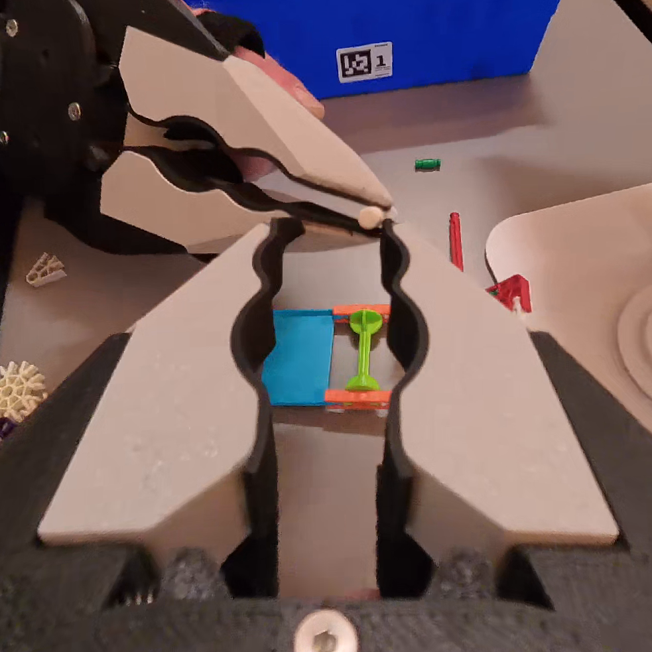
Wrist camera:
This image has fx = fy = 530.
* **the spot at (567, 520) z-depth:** 7 cm.
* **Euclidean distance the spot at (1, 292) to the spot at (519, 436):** 36 cm.
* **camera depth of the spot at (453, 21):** 35 cm.
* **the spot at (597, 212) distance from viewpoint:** 33 cm.
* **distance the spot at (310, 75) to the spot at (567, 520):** 38 cm.
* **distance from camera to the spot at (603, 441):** 8 cm.
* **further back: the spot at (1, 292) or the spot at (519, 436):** The spot at (1, 292).
